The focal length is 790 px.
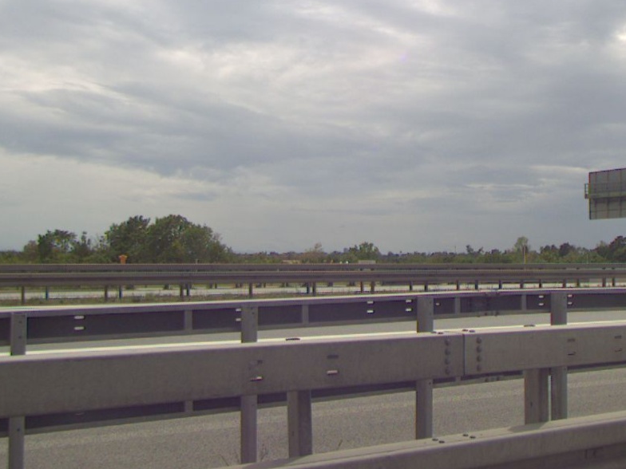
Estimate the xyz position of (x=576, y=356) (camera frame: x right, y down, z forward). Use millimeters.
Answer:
(1287, 572, 3784)

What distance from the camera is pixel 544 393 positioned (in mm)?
7944

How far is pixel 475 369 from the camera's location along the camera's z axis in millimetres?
3545

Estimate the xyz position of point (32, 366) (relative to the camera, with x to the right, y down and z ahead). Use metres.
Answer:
(-3.25, 1.48, 9.26)

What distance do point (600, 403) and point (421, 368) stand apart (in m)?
4.81

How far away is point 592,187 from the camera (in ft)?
233

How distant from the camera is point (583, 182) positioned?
72.2m

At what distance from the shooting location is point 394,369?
3.25 meters

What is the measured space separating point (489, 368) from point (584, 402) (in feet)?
15.0

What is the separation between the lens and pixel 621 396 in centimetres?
798

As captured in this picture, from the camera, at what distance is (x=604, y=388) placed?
8.25 metres

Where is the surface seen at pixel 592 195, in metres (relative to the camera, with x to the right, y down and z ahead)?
(25.96, -3.49, 71.93)

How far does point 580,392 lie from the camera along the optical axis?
8104mm

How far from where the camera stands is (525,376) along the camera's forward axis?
3866mm

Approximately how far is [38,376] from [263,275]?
44.3ft

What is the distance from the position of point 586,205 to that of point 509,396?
69.1m
